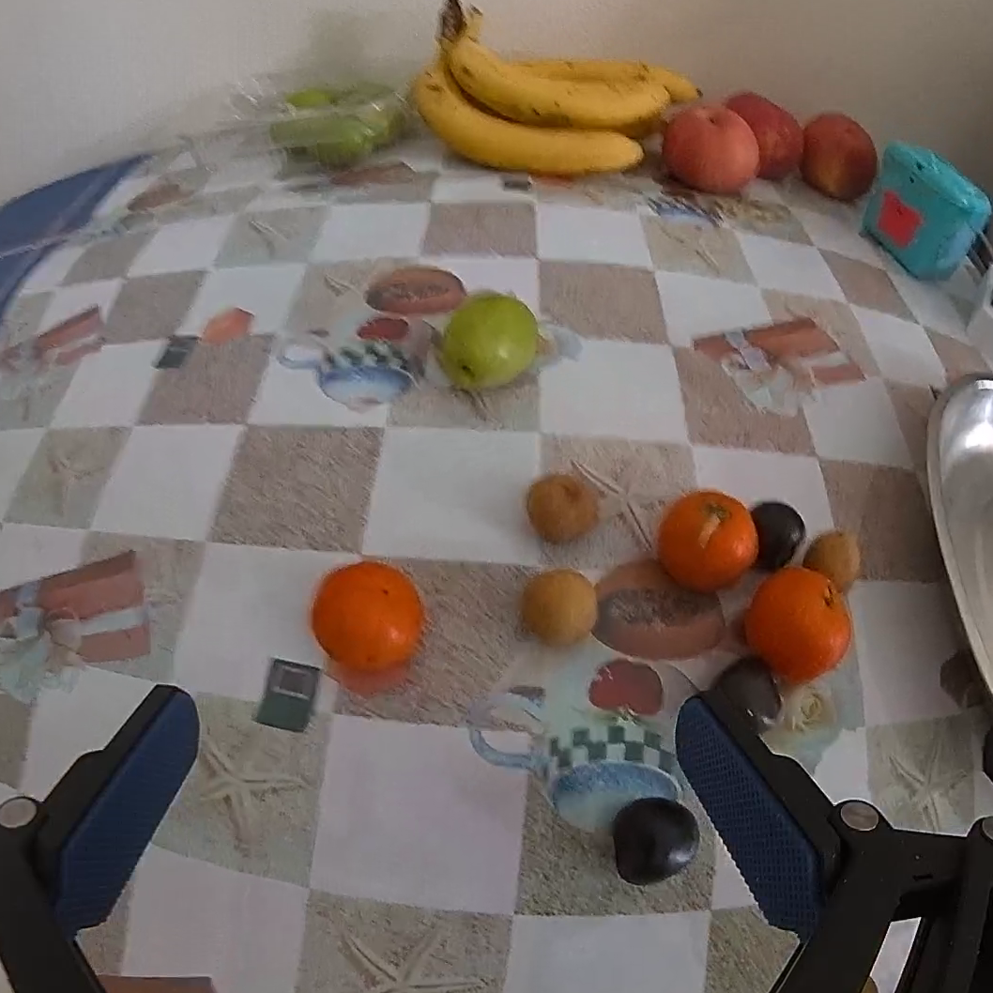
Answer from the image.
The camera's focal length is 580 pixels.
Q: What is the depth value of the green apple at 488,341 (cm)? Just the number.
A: 23
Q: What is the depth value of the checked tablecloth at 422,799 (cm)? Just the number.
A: 17
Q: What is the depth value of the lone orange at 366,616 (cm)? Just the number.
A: 17
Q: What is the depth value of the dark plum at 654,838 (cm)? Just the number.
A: 14
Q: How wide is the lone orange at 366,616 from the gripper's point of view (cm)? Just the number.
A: 4
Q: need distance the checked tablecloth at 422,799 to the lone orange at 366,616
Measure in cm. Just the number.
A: 6
